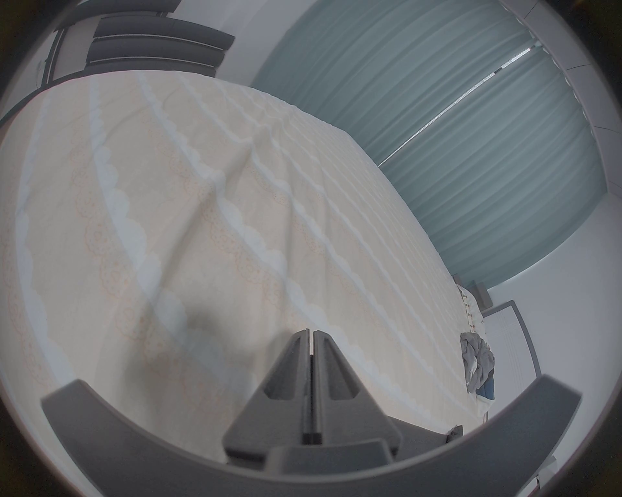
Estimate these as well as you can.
[request] How far away does pixel (226, 146) sit from the point where this was shot? In mm, please.
[reply] about 159mm
[request] What's the depth of pixel (226, 107) in this frame? In mm, please.
[reply] about 202mm
[request] Estimate depth: pixel (357, 132). In mm, please.
[reply] about 1219mm
[request] How much distance separates the camera from pixel (308, 138)? In mm, please.
[reply] about 362mm
[request] Which one's further back, pixel (208, 274) or pixel (320, 243)?
[reply] pixel (320, 243)
